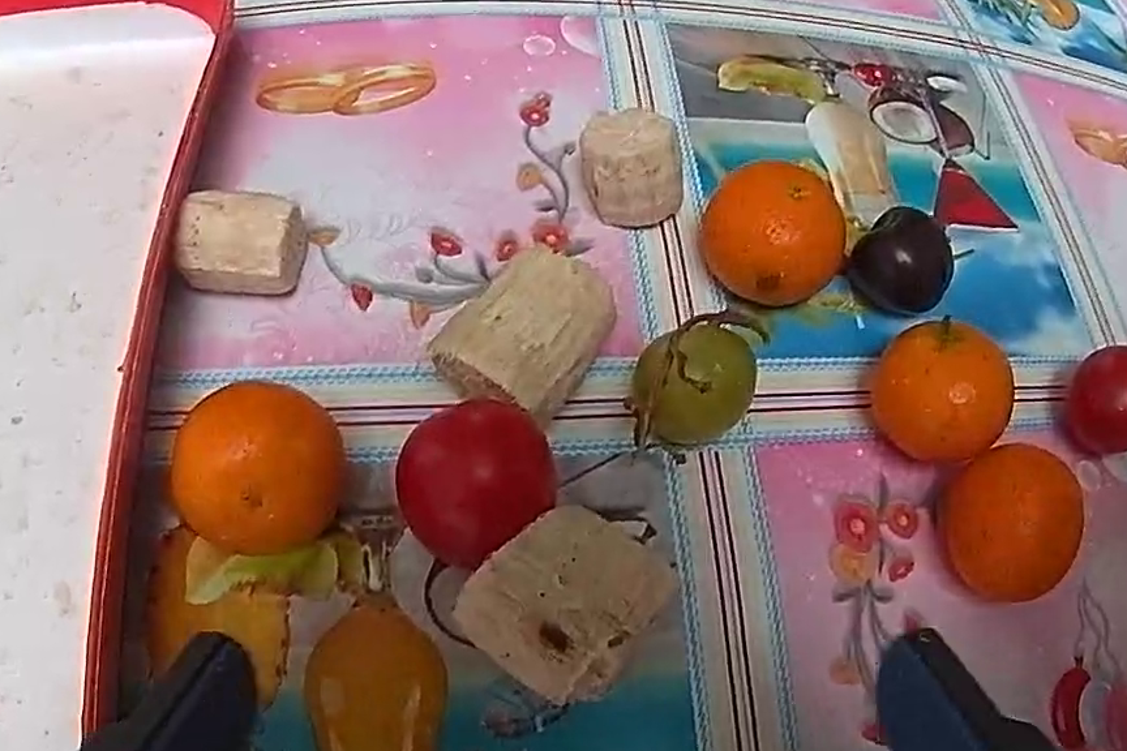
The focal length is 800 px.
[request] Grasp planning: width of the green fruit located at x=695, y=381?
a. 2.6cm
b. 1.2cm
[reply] a
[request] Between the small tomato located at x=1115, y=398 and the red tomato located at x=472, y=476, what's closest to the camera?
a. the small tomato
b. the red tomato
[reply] b
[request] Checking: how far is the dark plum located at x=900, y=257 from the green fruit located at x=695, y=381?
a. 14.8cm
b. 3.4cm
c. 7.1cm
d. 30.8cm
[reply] c
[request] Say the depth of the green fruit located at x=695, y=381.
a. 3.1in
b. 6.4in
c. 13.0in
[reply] b
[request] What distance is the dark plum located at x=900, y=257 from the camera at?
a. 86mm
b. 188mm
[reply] b
